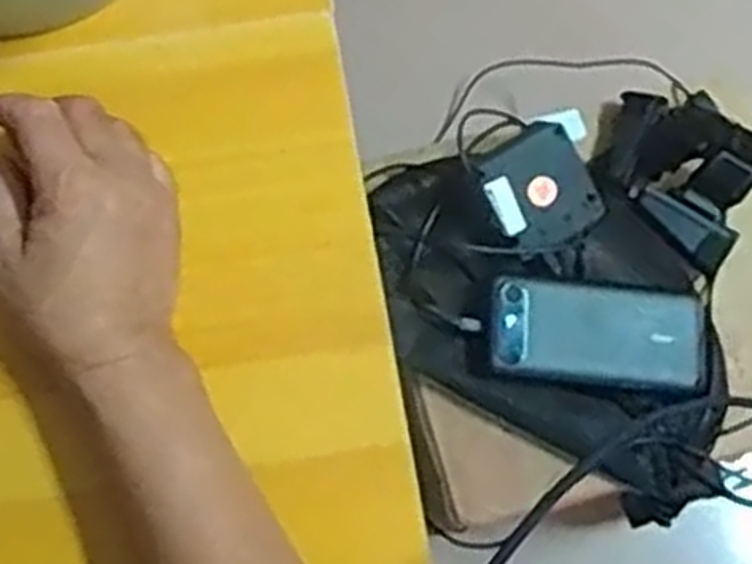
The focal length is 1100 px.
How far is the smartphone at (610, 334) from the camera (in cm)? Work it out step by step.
Edge pixels: (488, 325), (705, 348)
Real size across the line of sight ~ 15.4 cm
Apparent size = sqrt((705 - 488)**2 + (348 - 325)**2) = 218 px
Distance from the camera = focal length * real size / apparent size = 1100 * 15.4 / 218 = 77.7 cm
